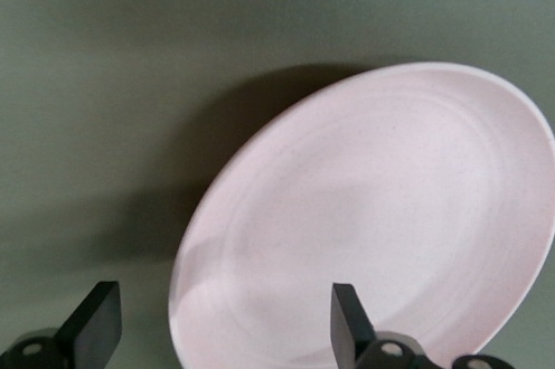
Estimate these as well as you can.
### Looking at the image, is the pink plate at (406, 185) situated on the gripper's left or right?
right

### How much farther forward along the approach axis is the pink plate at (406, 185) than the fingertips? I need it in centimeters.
5.5

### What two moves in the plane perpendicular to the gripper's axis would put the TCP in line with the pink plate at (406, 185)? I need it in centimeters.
8.7 to the right, 4.1 up

